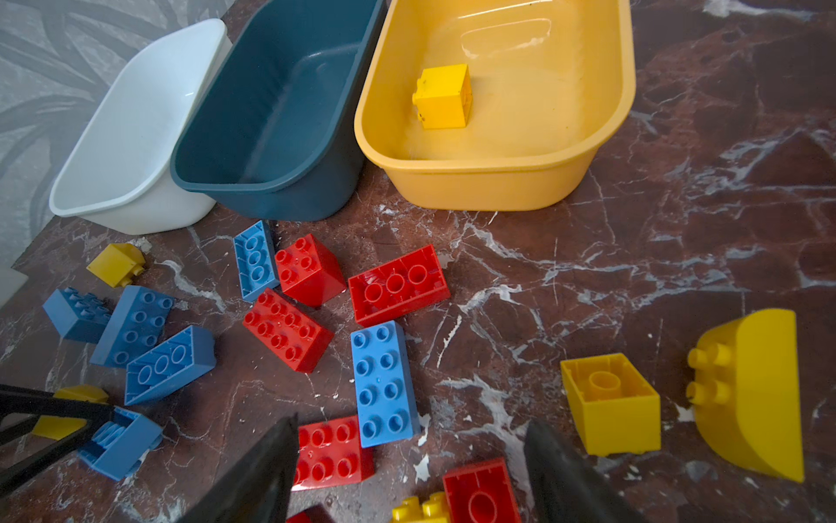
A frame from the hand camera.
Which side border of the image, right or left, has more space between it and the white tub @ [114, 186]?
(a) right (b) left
a
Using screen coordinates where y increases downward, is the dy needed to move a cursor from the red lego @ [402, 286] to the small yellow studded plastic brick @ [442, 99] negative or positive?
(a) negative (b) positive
a
